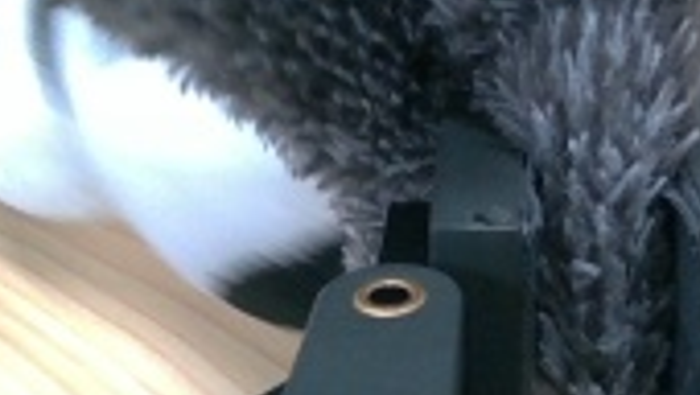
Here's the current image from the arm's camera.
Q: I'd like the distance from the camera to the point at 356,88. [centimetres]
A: 9.7 centimetres
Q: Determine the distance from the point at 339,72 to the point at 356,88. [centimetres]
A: 0.3 centimetres
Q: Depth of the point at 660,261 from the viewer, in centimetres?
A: 8.1 centimetres
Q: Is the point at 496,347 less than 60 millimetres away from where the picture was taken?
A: nope
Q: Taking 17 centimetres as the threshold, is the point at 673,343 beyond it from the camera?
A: nope
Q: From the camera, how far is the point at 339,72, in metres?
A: 0.096 metres
